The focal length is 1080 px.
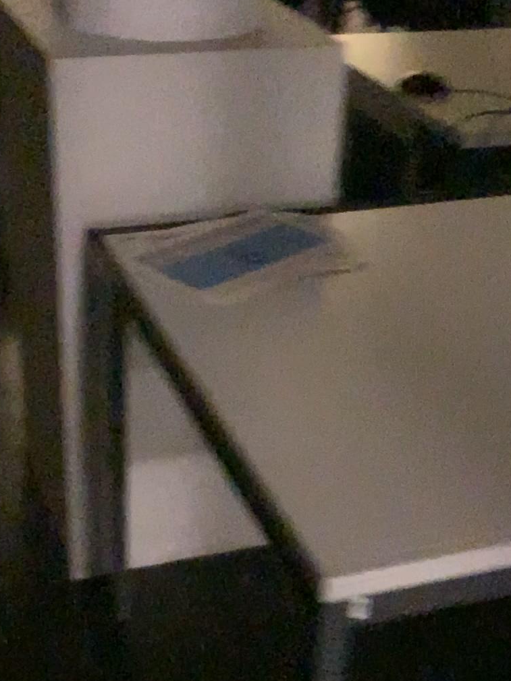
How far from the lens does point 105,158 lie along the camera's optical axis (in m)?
1.66

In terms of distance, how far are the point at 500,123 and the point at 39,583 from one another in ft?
4.18

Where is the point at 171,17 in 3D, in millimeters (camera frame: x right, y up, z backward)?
(-128, 487, -1670)

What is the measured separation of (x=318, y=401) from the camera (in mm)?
1200

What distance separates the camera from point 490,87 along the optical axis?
2397 mm

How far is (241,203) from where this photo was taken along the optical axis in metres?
1.78

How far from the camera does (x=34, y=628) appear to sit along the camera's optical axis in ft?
6.17

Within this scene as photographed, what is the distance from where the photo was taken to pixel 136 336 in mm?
1386

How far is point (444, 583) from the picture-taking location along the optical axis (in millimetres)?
1001

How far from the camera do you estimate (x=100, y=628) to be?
190 centimetres

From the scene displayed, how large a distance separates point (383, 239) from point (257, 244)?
20cm

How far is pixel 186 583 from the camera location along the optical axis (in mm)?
2012

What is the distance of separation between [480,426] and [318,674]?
1.05 ft

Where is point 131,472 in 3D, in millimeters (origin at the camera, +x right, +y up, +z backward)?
(-225, -238, -1943)

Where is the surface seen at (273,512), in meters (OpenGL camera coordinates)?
(0.02, -0.16, -1.01)
